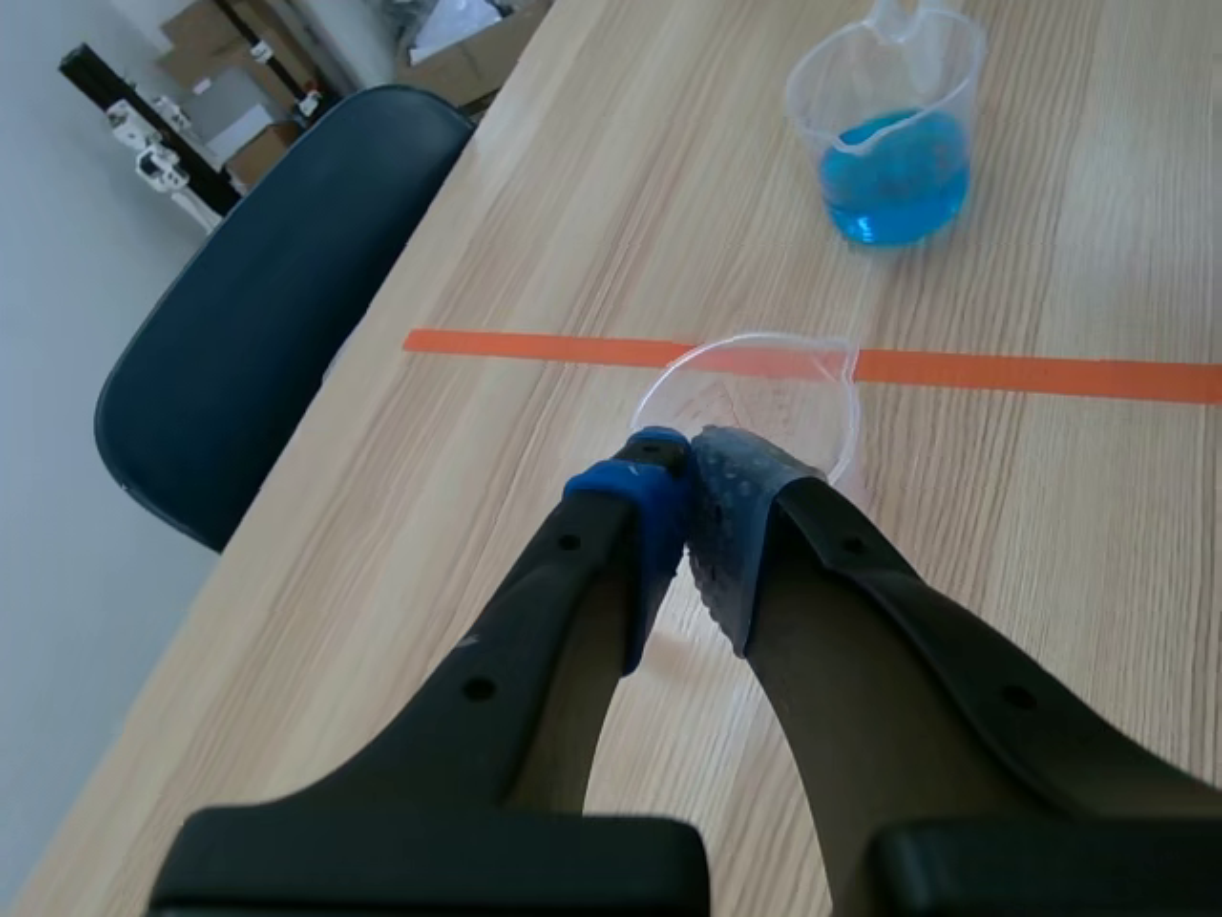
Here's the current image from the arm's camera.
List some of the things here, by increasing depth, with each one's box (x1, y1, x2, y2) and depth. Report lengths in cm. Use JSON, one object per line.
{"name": "orange tape strip", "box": [403, 329, 1222, 405], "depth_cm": 32.3}
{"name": "clear plastic cup", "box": [785, 0, 987, 245], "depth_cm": 41.7}
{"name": "dark blue chair", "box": [95, 86, 474, 550], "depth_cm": 59.1}
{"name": "cardboard box", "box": [225, 122, 302, 187], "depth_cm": 206.0}
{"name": "cardboard box", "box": [395, 0, 552, 107], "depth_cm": 209.4}
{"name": "cardboard box", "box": [158, 0, 317, 109], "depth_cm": 214.2}

